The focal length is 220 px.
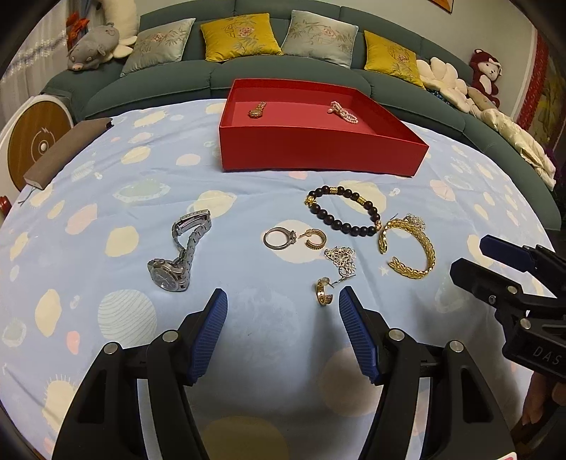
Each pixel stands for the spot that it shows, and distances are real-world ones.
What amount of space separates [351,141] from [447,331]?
0.197m

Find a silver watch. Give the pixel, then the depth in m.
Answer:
(182, 257), 0.142 m

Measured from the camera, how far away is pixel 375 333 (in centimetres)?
7.7

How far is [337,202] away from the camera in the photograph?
200mm

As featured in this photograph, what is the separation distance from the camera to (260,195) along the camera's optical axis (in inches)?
7.70

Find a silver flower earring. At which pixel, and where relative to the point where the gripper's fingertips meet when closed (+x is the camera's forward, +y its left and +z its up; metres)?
[341, 260], offset (0.029, -0.043, 0.018)

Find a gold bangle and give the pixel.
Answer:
(409,249)

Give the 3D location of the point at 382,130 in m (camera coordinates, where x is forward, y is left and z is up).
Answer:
(0.296, -0.158, 0.171)

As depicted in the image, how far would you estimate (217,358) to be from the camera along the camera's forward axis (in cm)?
11.0

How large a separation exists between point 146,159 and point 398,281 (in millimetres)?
302

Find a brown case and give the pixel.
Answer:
[67, 149]

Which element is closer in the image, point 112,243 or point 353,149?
point 112,243

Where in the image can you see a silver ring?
[279,238]

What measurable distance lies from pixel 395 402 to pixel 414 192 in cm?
24.6

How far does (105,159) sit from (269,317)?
1.027 ft

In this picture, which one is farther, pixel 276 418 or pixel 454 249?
pixel 454 249

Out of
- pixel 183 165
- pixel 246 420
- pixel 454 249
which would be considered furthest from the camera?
pixel 183 165

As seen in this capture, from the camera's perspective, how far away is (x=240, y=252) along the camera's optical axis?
0.157 metres

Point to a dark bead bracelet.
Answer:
[341,211]

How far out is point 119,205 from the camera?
172 mm

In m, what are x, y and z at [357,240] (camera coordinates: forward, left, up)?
(0.175, -0.061, -0.002)

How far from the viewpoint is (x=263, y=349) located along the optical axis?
0.384ft

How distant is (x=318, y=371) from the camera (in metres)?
0.111
